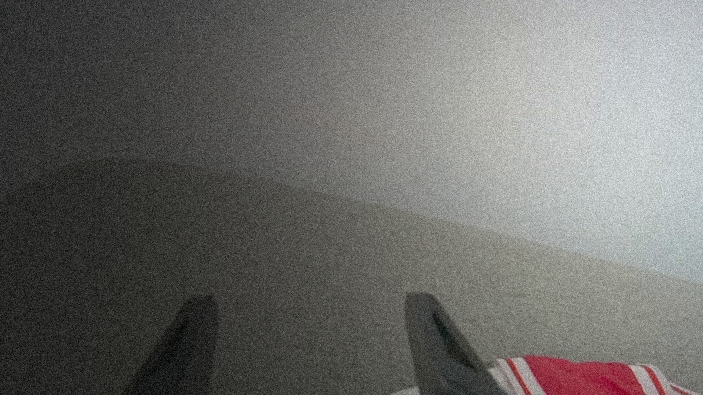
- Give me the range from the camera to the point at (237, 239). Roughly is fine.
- 32 centimeters
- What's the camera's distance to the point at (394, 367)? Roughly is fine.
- 24 centimeters
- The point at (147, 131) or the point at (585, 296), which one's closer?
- The point at (585, 296)
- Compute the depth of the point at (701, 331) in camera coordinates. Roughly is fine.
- 31 centimeters
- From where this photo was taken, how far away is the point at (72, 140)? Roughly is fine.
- 57 centimeters
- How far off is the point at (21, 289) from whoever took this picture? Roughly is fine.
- 25 centimeters
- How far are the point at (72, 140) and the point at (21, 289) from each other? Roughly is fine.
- 38 centimeters
